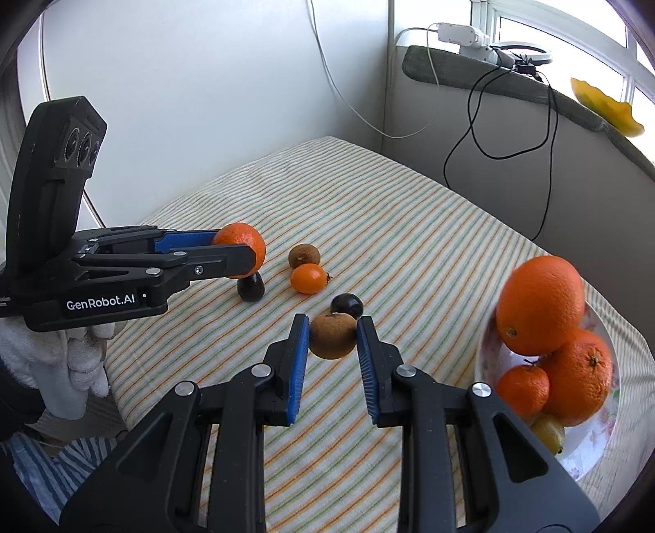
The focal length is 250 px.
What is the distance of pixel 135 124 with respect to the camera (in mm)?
215

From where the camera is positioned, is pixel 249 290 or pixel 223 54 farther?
pixel 223 54

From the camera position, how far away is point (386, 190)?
0.298 meters

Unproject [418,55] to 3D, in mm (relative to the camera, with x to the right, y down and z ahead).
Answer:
(180, -413, 362)

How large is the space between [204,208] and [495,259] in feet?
1.126

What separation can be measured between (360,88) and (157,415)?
56.1 centimetres

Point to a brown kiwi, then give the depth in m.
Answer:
(333, 336), 0.113 m

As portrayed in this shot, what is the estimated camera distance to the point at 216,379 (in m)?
0.150

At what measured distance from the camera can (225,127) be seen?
1.026ft

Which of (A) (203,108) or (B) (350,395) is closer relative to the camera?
(B) (350,395)

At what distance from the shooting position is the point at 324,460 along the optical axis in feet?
0.376

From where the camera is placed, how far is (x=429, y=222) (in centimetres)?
25.5

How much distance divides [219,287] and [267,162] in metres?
0.232

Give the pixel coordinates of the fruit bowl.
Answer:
[596, 443]

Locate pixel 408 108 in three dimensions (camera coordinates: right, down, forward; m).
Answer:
(0.172, -0.330, 0.461)

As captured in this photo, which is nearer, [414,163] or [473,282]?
[473,282]

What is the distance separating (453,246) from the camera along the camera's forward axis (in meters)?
0.231

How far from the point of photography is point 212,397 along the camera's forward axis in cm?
6.5

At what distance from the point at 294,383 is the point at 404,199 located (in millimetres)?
258
